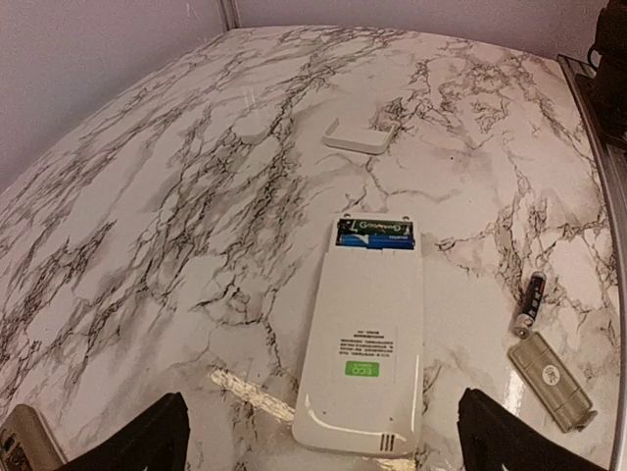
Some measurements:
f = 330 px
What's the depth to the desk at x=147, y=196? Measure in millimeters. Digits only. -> 266
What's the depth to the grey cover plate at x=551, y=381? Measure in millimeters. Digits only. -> 131
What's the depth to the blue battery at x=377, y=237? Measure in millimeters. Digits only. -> 194
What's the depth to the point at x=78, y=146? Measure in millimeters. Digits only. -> 373
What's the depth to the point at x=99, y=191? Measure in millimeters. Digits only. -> 286
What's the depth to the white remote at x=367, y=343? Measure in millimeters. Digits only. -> 151
